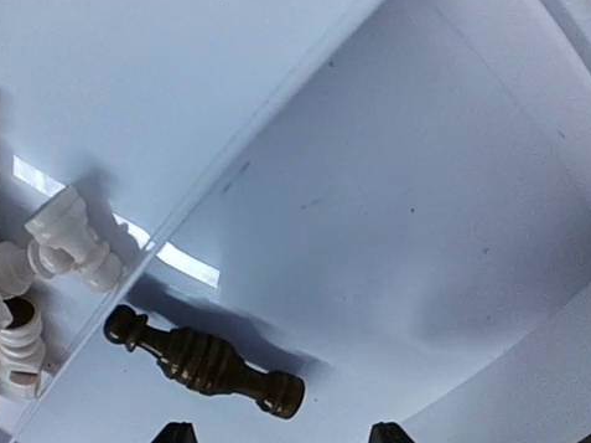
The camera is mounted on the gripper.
**Question:** camera to pixel <397, 273> distance pls
**Answer:** 10.5 cm

**Question:** Depth of pixel <124, 3> from the viewer?
**Answer:** 7.8 cm

**Question:** What's the depth of pixel <67, 15> in this frame?
**Answer:** 7.9 cm

**Question:** How far from the camera would you say pixel <128, 371> is?
**Answer:** 12.6 cm

**Question:** Need depth of pixel <543, 140> from the camera.
**Answer:** 8.7 cm

**Question:** Camera-to-pixel <107, 374> range?
**Answer:** 12.7 cm

**Question:** What's the as-the-crow-flies distance from pixel <397, 273> to pixel <543, 140>?
**Answer:** 4.9 cm

